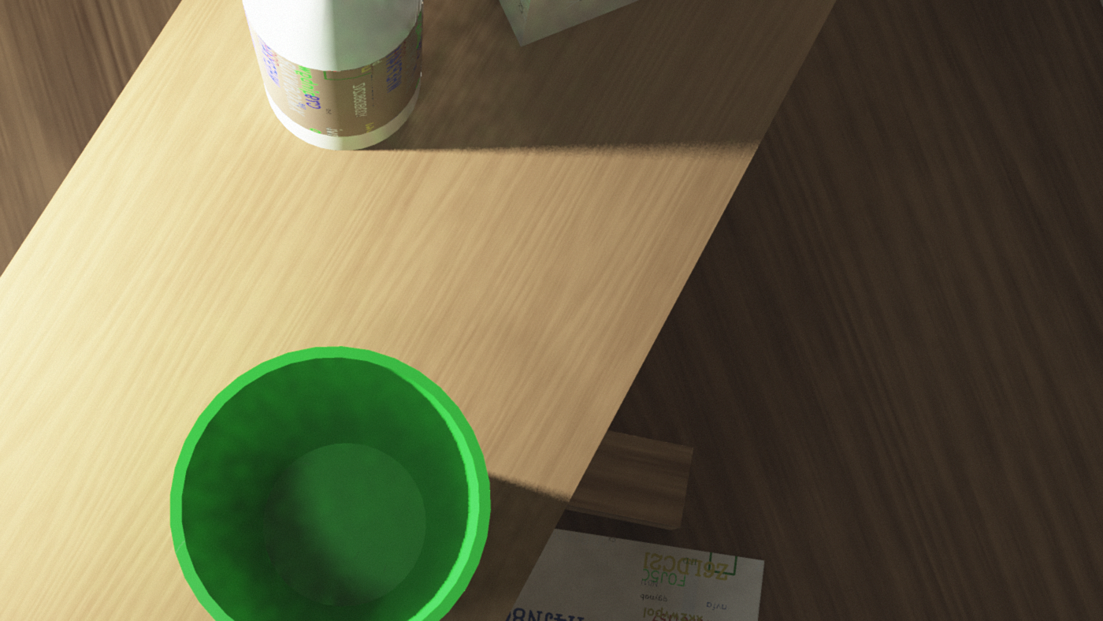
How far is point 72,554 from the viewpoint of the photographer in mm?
461

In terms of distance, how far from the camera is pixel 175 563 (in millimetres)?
464

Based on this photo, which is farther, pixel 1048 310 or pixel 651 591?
pixel 1048 310

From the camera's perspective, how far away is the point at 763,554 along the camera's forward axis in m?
0.940

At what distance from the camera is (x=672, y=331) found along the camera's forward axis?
96.4 cm

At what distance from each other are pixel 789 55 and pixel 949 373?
50.9 cm

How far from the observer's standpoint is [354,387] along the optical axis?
0.412 metres

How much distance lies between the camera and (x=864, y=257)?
98.7 cm

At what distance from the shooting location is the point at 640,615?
0.906m

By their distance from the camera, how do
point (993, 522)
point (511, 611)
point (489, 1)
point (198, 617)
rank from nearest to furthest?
1. point (198, 617)
2. point (489, 1)
3. point (511, 611)
4. point (993, 522)

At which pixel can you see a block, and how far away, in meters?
[635,481], 0.909 meters

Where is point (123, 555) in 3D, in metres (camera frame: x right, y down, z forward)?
(-0.134, 0.077, 0.462)

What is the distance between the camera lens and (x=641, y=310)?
19.48 inches

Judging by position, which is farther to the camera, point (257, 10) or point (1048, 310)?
point (1048, 310)

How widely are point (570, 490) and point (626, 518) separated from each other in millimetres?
446

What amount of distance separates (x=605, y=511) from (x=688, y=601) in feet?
0.250

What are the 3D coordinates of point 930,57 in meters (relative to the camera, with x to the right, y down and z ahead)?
(0.261, -0.174, 1.021)
